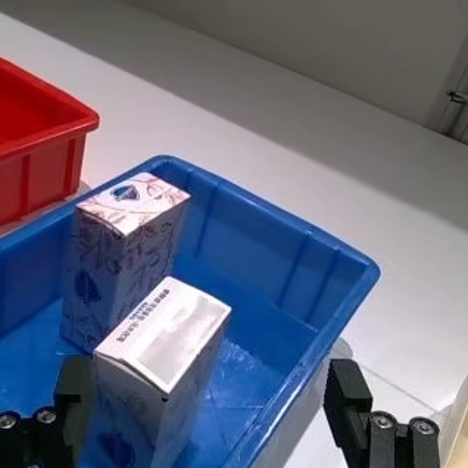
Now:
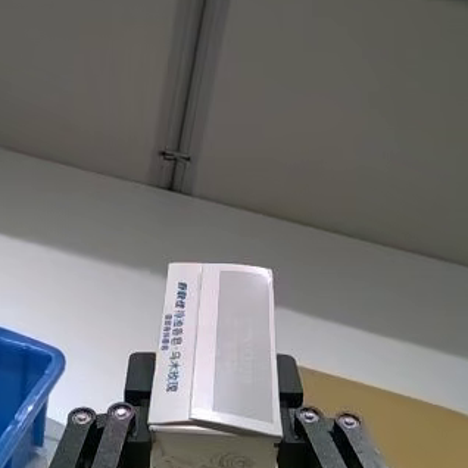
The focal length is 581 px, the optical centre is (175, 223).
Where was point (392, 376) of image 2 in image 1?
out of view
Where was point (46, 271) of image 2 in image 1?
[320, 188]
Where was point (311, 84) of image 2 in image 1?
out of view
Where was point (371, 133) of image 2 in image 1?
out of view
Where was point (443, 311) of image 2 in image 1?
out of view
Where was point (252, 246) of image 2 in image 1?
out of view
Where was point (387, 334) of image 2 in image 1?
out of view
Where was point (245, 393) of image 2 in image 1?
out of view
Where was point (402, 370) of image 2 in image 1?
out of view
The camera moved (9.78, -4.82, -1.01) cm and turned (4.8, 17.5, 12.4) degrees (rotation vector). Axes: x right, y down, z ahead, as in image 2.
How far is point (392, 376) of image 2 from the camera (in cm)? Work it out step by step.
Match in image 1: out of view, so can't triangulate
Depth ≈ 56.0 cm
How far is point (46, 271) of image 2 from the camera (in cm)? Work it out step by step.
Match in image 1: (320, 188)
Lens distortion: small
With the camera's turn undone = (320, 188) rotated by (-4.8, -17.5, -12.4) degrees = (135, 226)
Disparity in x = 135 − 46 = 89 px
Pixels from centre = 135 − 175 = -40 px
Depth = (focal length × move right − pixels from centre × move ahead) ÷ disparity = (581 × 9.78 − (-40) × (-1.01)) ÷ 89 = (5682.18 − 40.4) ÷ 89 = 5641.78 ÷ 89 = 63.4 cm
